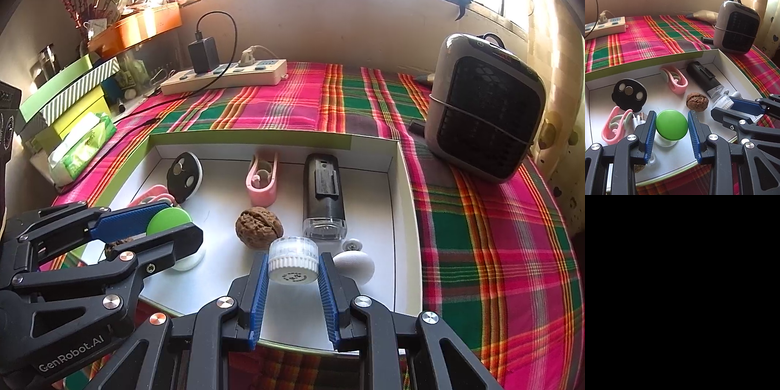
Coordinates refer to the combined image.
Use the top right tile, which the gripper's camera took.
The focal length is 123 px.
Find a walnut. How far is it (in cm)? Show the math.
Pixel: (697, 102)
Endpoints: (686, 98), (708, 105)
Size in pixels = √((708 − 686)² + (105 − 98)²) = 23 px
Real size ≈ 3.0 cm
Distance = focal length × real size ÷ size in pixels = 123 × 3.0 ÷ 23 = 16.0 cm
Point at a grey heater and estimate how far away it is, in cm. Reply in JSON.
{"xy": [736, 26], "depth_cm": 23.0}
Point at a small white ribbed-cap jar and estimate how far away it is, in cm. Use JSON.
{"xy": [723, 102], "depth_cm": 14.4}
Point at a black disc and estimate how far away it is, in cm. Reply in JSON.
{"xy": [629, 95], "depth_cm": 14.6}
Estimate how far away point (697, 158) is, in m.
0.069
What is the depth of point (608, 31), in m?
0.279
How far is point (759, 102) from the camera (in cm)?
12.3
